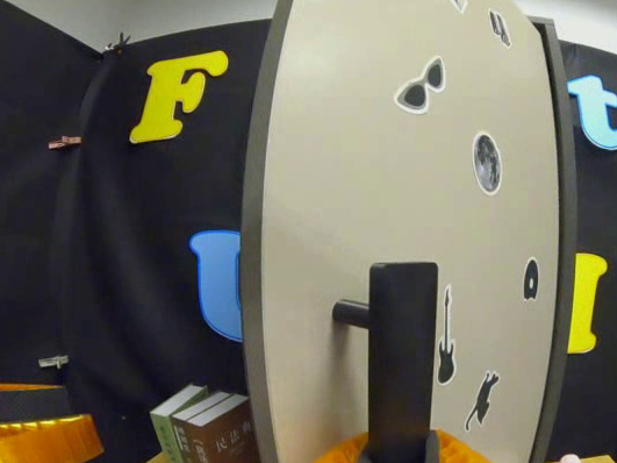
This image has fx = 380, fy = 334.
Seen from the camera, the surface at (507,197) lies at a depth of 225 mm.
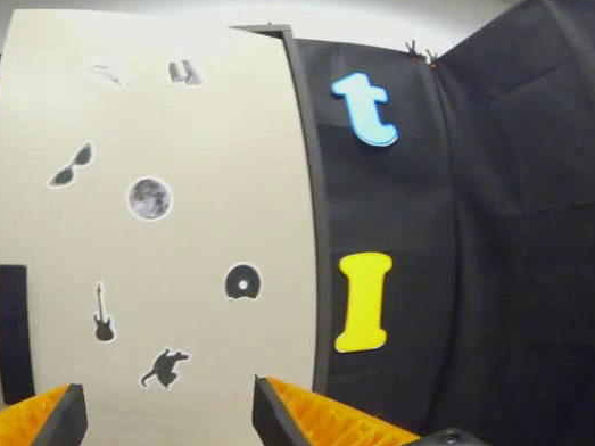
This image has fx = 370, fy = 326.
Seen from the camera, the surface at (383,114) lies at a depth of 918 mm.
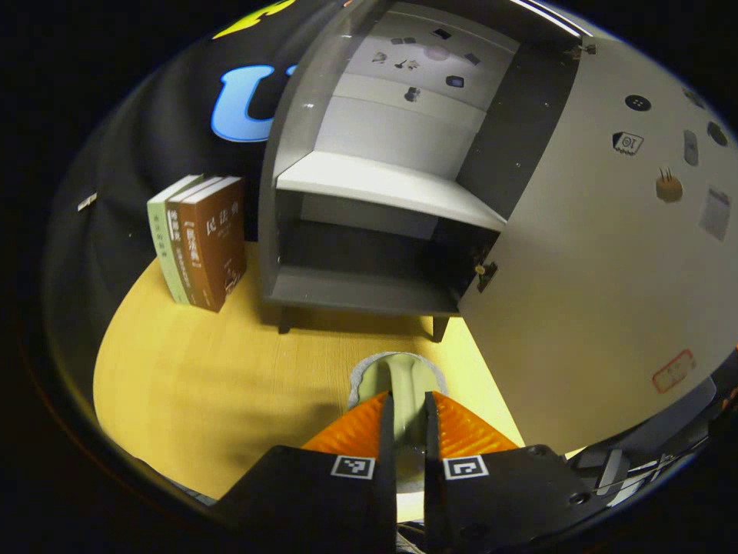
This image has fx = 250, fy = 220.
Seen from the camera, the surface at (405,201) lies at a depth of 305 mm.
